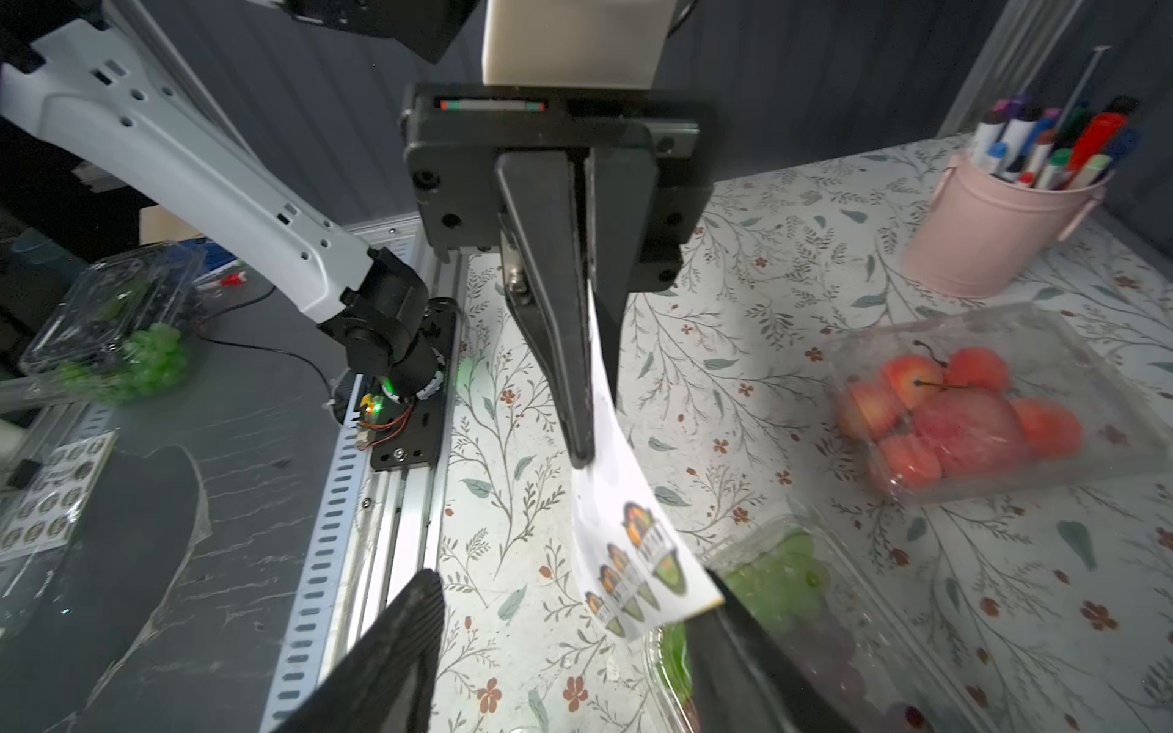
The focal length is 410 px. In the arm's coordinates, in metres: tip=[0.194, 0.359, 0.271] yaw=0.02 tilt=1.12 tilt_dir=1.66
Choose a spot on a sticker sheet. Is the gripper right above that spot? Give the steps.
Sticker sheet: at (641, 558)
Where the gripper would land: (617, 666)
Gap right in the image ≈ 0.016 m
Gap up in the image ≈ 0.004 m
Image right, in the arm's axes = (cos(yaw), sin(yaw)) = (cos(0.02), sin(0.02)) = (1.000, 0.020)
Image up, in the arm's axes = (-sin(yaw), cos(yaw)) = (-0.020, 1.000)
Move = gap right × image right + gap up × image up = 0.016 × (1.000, 0.020) + 0.004 × (-0.020, 1.000) = (0.016, 0.004) m
New position = tip + move = (0.194, 0.359) + (0.016, 0.004) = (0.210, 0.363) m
Length of the move = √(0.016² + 0.004²) = 0.016 m
Lined up (within 0.02 m)? 0.016 < 0.02, so yes
